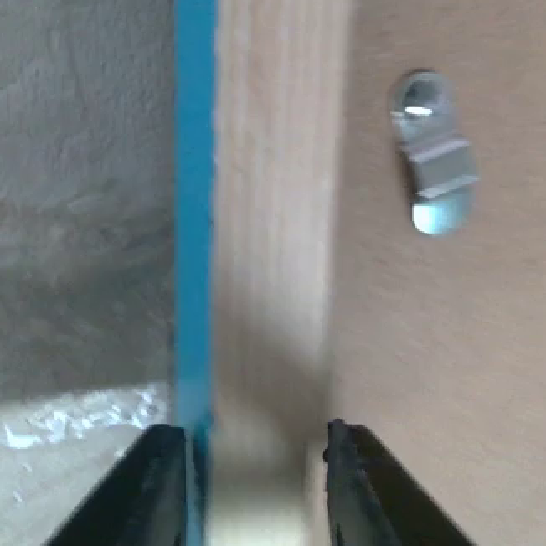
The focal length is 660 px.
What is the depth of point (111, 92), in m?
0.089
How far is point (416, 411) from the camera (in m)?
0.110
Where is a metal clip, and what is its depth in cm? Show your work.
Position in the image: (436, 151)
Endpoints: (419, 70), (452, 230)
Size in pixels = √((452 − 419)² + (230 − 70)²) = 163 px
True size ≈ 2.5 cm
Distance = focal length × true size ÷ size in pixels = 660 × 2.5 ÷ 163 = 10.1 cm
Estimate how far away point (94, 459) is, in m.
0.112
